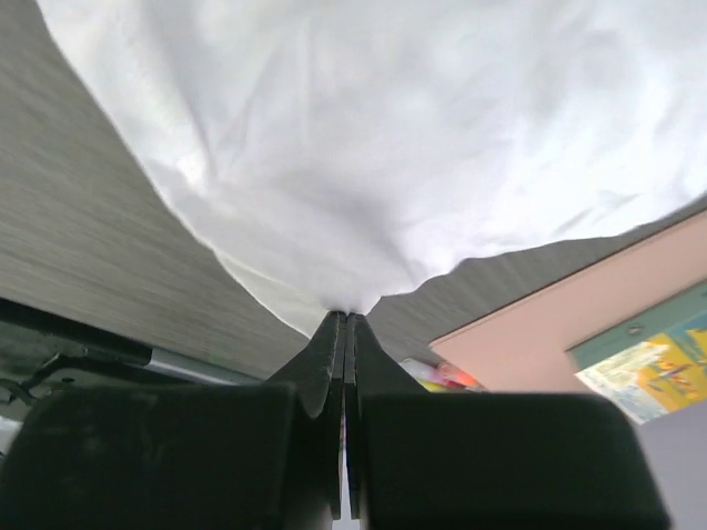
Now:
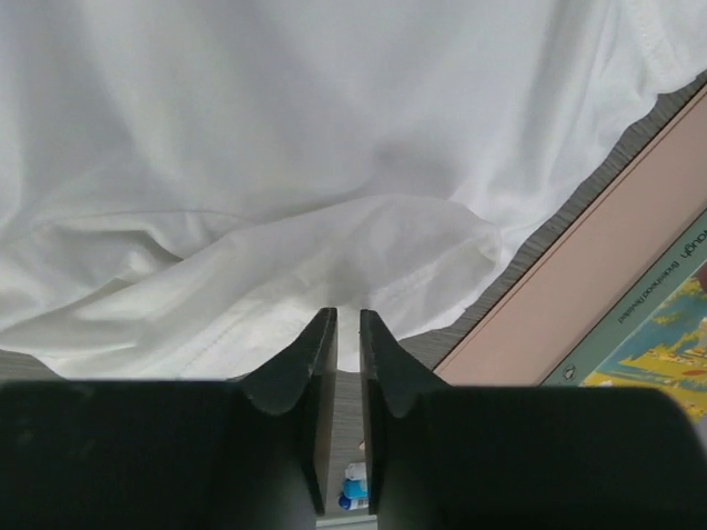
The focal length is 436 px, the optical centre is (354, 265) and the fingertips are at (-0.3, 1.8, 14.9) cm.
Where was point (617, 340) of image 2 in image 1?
[697, 311]
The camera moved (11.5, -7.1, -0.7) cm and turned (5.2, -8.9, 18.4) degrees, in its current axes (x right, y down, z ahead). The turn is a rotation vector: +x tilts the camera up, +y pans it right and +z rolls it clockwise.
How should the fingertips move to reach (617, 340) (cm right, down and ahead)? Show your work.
Same point in image 1: (697, 311)
Lens distortion: small
Without the rotation = (697, 311) rotated by (-5.2, 8.9, -18.4) degrees = (826, 220)
Parallax in x = 826 − 617 = 209 px
Pixels from centre = 826 − 354 = 472 px
Depth = (focal length × move right − pixels from centre × move ahead) ÷ parallax = (436 × 11.5 − 472 × (-0.7)) ÷ 209 = (5014 − (-330.4)) ÷ 209 = 5344.4 ÷ 209 = 25.6 cm
Right of the camera ≈ 15.6 cm
Down from the camera ≈ 4.5 cm
Offset = (right, down, depth) − fingertips = (15.6, 4.5, 25.6) − (-0.3, 1.8, 14.9) = (15.9, 2.7, 10.7) cm
Would the fingertips close on that exact spot? no
